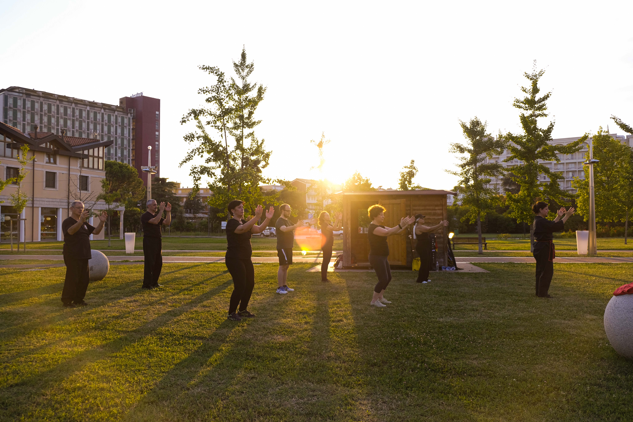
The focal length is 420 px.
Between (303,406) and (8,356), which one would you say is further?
(8,356)

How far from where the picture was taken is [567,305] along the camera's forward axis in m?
7.97

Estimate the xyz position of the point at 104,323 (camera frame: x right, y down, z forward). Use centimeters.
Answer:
(-335, 177, 666)

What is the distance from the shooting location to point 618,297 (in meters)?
4.95

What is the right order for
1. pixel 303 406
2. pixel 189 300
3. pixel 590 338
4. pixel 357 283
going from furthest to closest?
pixel 357 283
pixel 189 300
pixel 590 338
pixel 303 406

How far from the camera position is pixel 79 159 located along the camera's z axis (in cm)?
4522

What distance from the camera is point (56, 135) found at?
4466 cm

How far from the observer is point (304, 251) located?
24.0m

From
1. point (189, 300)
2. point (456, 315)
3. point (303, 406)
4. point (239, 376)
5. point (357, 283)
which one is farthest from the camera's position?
point (357, 283)

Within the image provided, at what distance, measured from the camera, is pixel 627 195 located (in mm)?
32906

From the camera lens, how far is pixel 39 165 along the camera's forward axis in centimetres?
4122

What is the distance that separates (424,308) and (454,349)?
2583 millimetres

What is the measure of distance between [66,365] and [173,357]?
1.13 metres

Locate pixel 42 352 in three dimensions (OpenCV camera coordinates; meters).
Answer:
(-3.33, 1.72, 5.12)

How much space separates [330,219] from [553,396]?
808 cm

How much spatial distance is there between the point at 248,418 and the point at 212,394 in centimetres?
61

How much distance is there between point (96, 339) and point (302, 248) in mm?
21641

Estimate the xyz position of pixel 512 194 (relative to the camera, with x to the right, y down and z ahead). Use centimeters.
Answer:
(1190, -99, 2555)

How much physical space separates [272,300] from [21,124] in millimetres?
89650

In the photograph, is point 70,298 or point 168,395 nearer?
point 168,395

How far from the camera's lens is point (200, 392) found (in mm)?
4000

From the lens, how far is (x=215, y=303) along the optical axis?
8320mm

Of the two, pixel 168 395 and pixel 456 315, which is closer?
pixel 168 395
